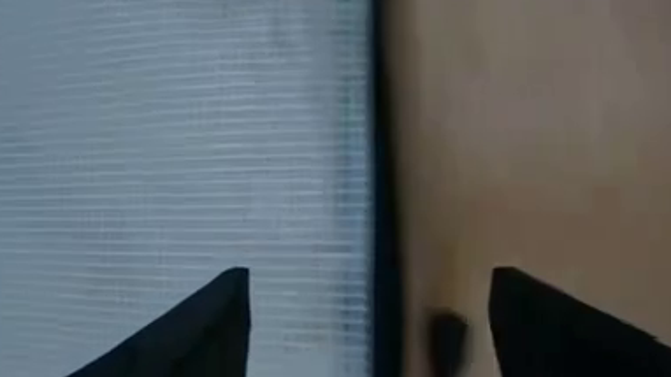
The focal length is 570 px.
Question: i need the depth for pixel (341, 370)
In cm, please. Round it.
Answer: The camera is 20 cm from pixel (341, 370).

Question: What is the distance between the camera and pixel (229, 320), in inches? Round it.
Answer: The camera is 3 in from pixel (229, 320).

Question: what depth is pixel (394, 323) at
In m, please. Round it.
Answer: Its depth is about 0.19 m.

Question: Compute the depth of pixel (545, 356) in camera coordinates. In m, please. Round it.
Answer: 0.08 m, roughly.

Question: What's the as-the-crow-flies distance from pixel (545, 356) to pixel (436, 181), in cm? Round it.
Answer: Looks like 11 cm.

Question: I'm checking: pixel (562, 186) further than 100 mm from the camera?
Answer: yes

